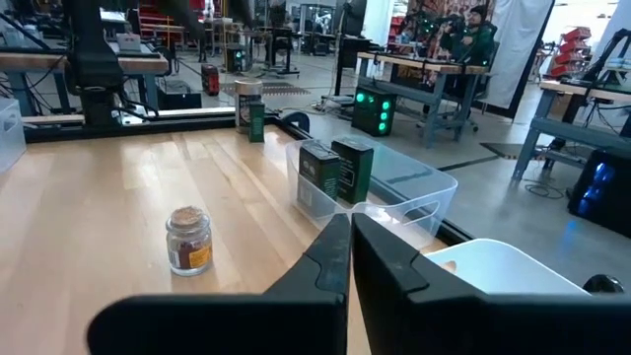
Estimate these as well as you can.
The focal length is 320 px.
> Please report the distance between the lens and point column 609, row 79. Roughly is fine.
About 239 cm.
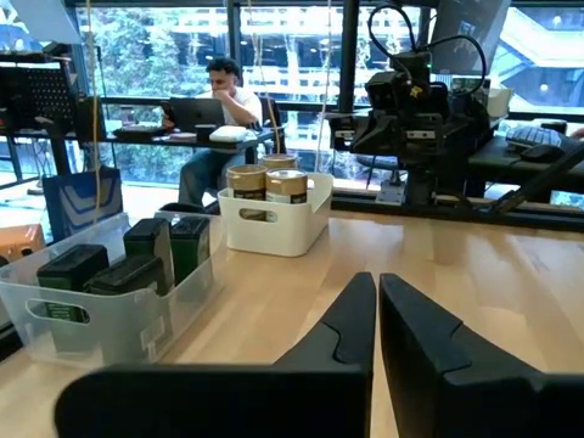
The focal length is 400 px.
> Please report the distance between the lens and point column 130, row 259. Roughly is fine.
About 37 cm.
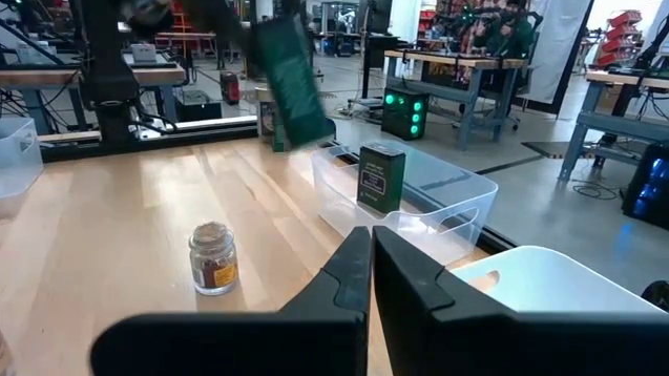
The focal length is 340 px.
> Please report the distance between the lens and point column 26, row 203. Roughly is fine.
About 46 cm.
